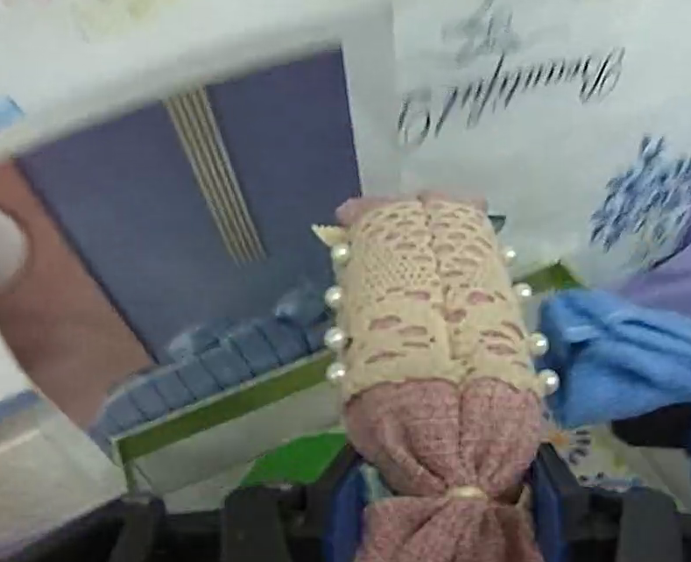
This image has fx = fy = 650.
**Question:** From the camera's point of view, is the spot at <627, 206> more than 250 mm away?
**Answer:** Yep

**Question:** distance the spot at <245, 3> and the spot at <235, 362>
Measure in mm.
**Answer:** 179

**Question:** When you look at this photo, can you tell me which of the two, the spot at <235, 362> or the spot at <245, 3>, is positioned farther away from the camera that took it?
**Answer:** spot at <235, 362>

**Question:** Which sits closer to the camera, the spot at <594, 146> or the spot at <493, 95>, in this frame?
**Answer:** spot at <493, 95>

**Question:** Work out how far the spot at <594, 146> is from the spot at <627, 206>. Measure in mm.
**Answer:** 62

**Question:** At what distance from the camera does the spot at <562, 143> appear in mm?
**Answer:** 336

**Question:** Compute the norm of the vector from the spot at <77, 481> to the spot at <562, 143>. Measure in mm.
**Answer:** 333

